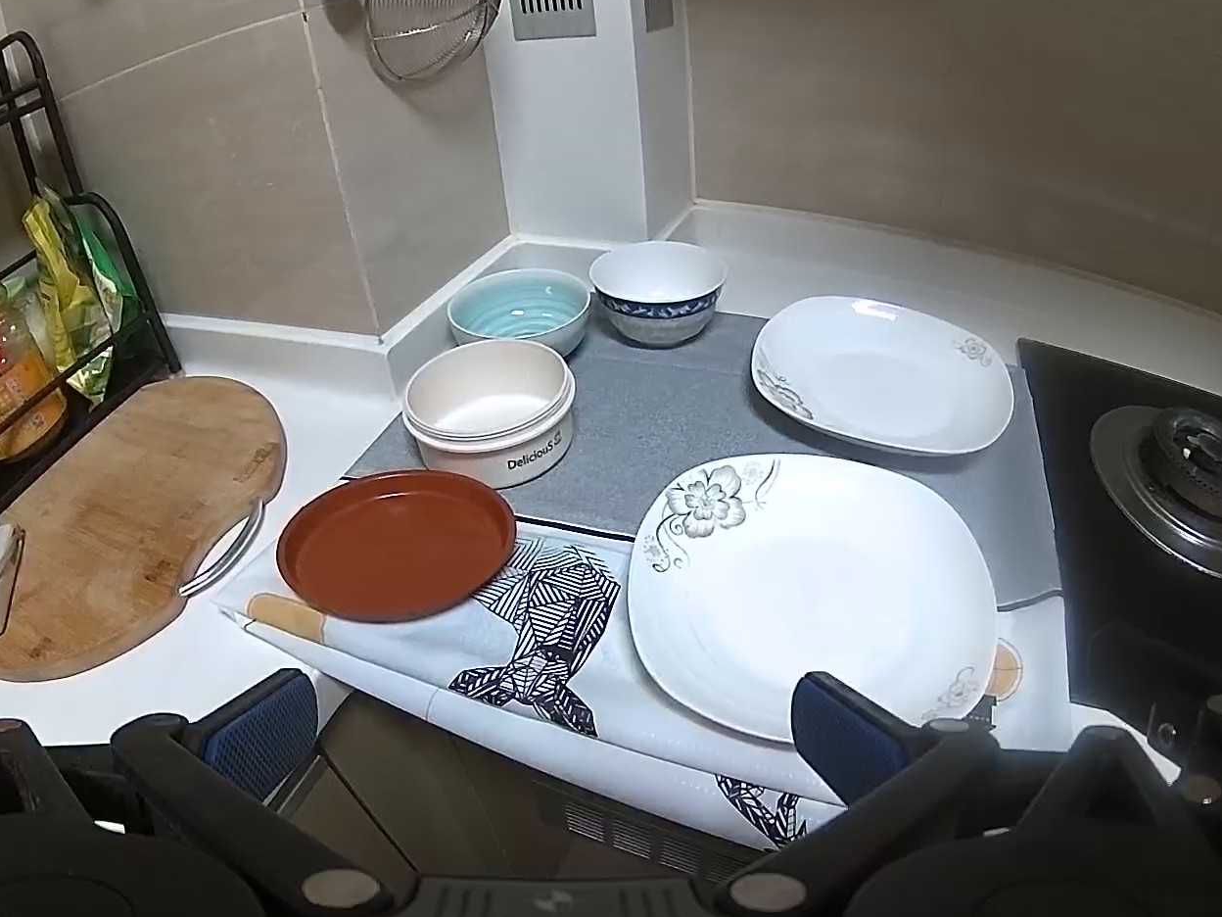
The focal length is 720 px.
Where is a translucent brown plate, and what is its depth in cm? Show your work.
Position in the image: (384, 547)
Endpoints: (279, 566), (515, 527)
Apparent size = sqrt((515 - 279)**2 + (566 - 527)**2) = 239 px
Real size ~ 14.9 cm
Distance from the camera = focal length * real size / apparent size = 720 * 14.9 / 239 = 44.9 cm
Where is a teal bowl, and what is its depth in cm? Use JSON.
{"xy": [541, 308], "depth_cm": 63.0}
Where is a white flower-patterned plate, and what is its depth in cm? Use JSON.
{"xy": [771, 569], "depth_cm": 40.9}
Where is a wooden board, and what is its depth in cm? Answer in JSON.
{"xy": [123, 520], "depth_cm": 49.1}
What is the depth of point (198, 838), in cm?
6.4
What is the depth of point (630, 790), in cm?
32.7
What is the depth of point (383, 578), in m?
0.421
